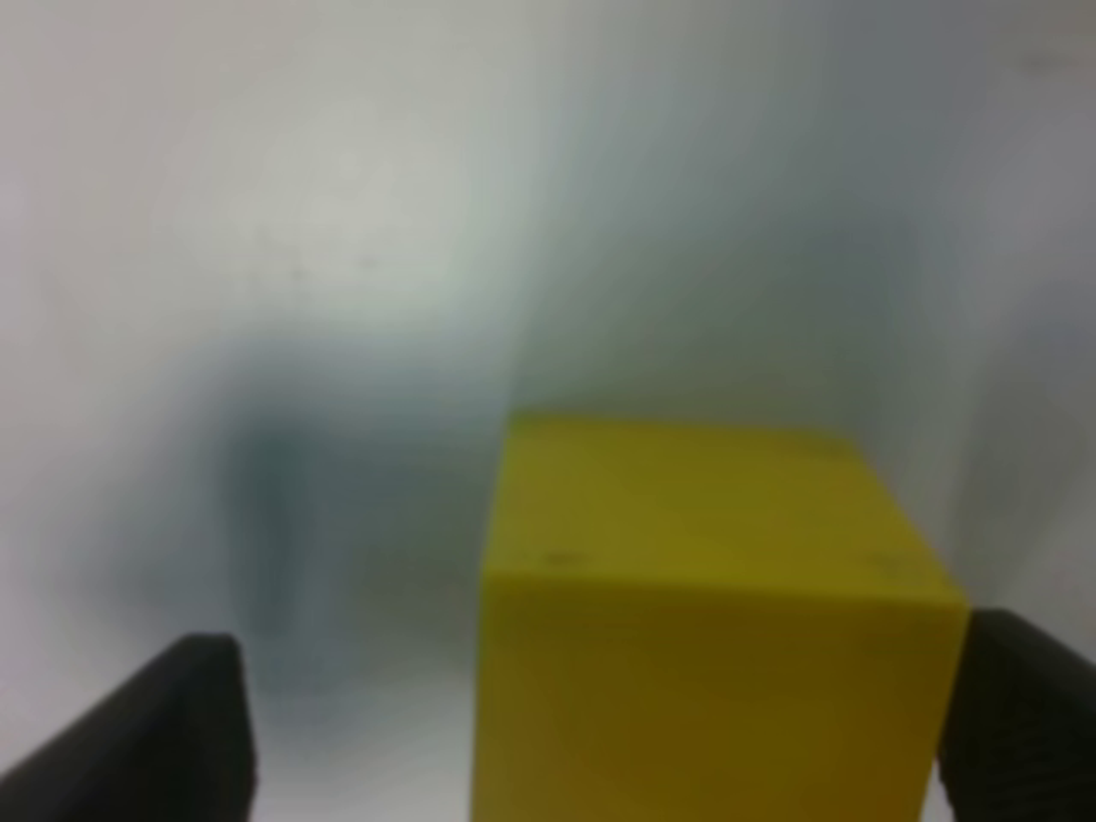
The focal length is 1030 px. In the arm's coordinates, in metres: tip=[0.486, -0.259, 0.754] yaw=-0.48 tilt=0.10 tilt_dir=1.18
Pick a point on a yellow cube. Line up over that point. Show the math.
Yellow cube: pixel (711, 617)
Where the gripper would land: (584, 682)
Offset right in the image ≈ 0.011 m
Offset up in the image ≈ 0.017 m
Image right, in the arm's axes = (cos(yaw), sin(yaw)) = (cos(-0.48), sin(-0.48)) = (0.887, -0.462)
Image up, in the arm's axes = (-sin(yaw), cos(yaw)) = (0.462, 0.887)
Move = offset right * image right + offset up * image up = 0.011 * (0.887, -0.462) + 0.017 * (0.462, 0.887) = (0.018, 0.010) m
Goal = tip + move = (0.486, -0.259) + (0.018, 0.010) = (0.504, -0.249) m
Length of the move = sqrt(0.018^2 + 0.010^2) = 0.021 m
Lined up already (within 0.02 m)? 0.021 >= 0.02, so no
